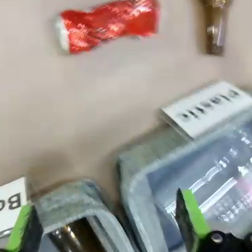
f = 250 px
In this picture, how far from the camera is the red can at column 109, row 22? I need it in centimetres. It's roughly 26.7 cm from the lens.
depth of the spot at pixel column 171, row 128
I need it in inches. It's 13.2 in away.
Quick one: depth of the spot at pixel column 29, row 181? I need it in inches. Looks like 12.0 in.
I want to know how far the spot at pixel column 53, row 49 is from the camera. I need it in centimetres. Looks like 29.0 cm.
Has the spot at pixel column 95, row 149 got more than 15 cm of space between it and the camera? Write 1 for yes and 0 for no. 1
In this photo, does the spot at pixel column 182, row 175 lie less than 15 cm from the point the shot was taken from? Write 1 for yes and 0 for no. 0
